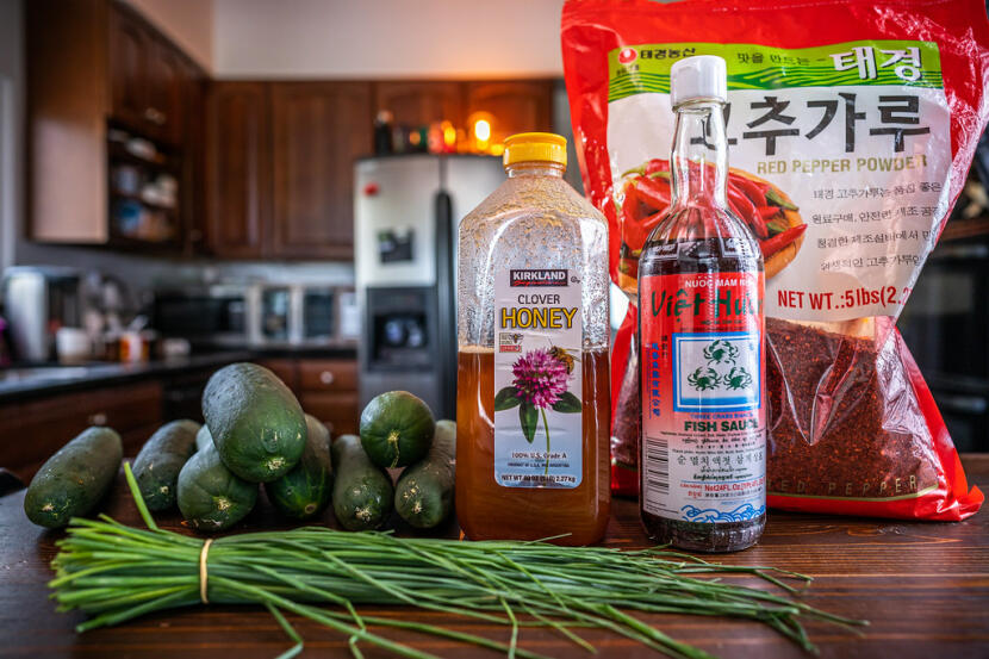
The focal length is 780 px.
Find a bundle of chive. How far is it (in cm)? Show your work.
Position in the image: (408, 578)
Edges: (56, 566), (854, 620)
Apparent size = sqrt((854 - 56)**2 + (620 - 566)**2) = 800 px
Real size ~ 41.1 cm
Depth = focal length * real size / apparent size = 780 * 41.1 / 800 = 40.1 cm
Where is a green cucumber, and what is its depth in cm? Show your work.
Position in the image: (254, 422)
Edges: (226, 366), (281, 476)
Apparent size = sqrt((281 - 226)**2 + (476 - 366)**2) = 123 px
Real size ~ 7.5 cm
Depth = focal length * real size / apparent size = 780 * 7.5 / 123 = 47.6 cm
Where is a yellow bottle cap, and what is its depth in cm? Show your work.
Position in the image: (535, 148)
Edges: (505, 149), (566, 147)
Apparent size = sqrt((566 - 505)**2 + (149 - 147)**2) = 61 px
Real size ~ 3.9 cm
Depth = focal length * real size / apparent size = 780 * 3.9 / 61 = 49.9 cm
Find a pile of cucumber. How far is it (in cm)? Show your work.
Position in the image: (263, 457)
Edges: (38, 471), (453, 453)
Apparent size = sqrt((453 - 38)**2 + (471 - 453)**2) = 415 px
Real size ~ 26.9 cm
Depth = focal length * real size / apparent size = 780 * 26.9 / 415 = 50.6 cm
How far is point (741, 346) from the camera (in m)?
0.452
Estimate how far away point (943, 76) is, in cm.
54.3
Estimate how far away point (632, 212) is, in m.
0.581
